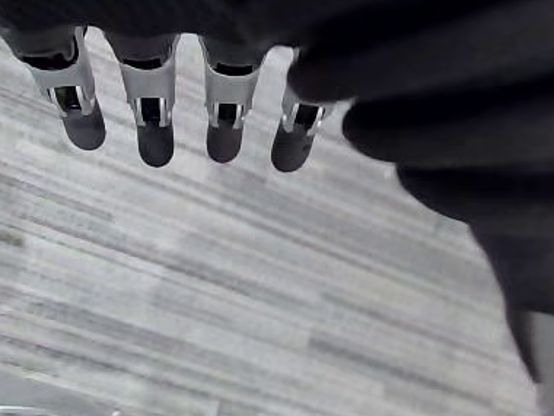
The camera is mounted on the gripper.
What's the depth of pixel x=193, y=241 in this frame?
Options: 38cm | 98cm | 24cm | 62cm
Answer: 62cm
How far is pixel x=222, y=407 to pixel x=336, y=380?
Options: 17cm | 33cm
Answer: 17cm
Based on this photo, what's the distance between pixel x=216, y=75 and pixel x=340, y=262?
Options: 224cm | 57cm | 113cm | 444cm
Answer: 57cm
